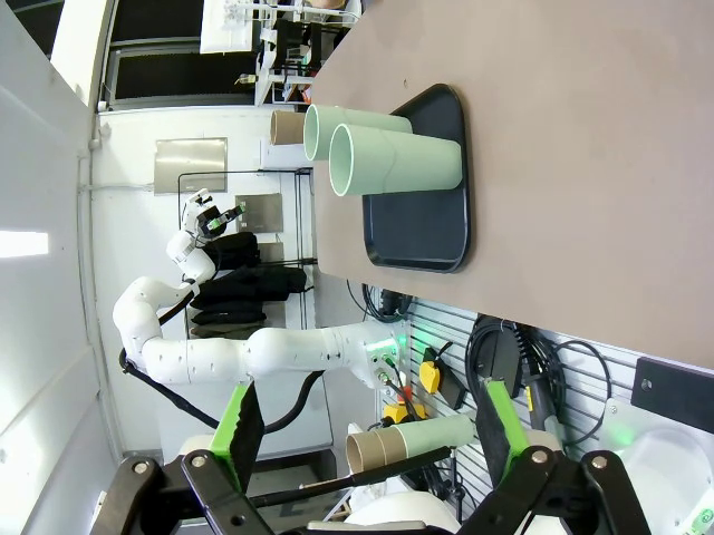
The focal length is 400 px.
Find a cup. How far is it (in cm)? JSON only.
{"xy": [373, 161], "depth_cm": 44.0}
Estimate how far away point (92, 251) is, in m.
3.47
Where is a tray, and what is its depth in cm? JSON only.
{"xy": [415, 229], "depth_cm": 63.4}
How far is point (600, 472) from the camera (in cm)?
9.6
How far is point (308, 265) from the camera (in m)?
4.37
